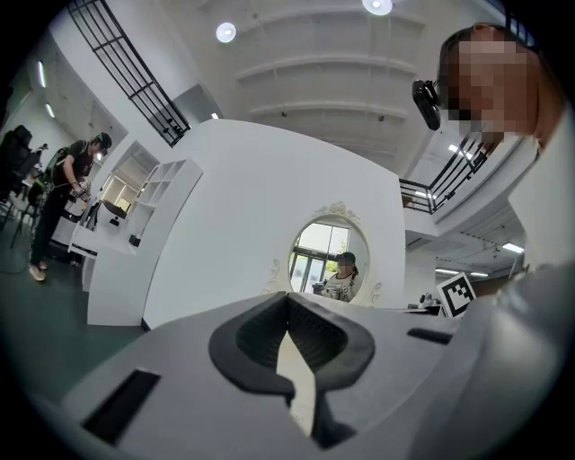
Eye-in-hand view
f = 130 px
the spot at pixel (322, 173) minus the spot at pixel (355, 242) depth: 26.7 cm
the spot at pixel (186, 216) minus the spot at pixel (263, 277) depth: 40.3 cm
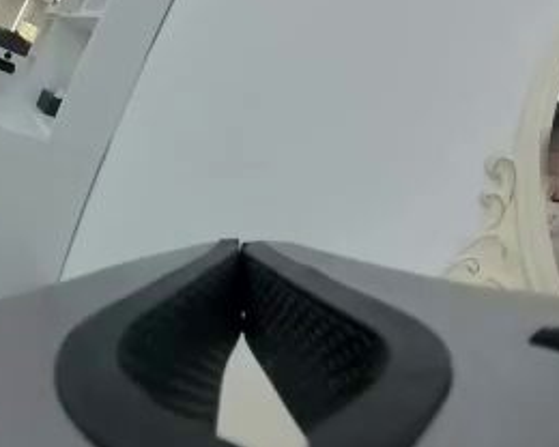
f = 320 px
the spot at pixel (280, 149) minus the spot at pixel (502, 175) depth: 25.1 cm
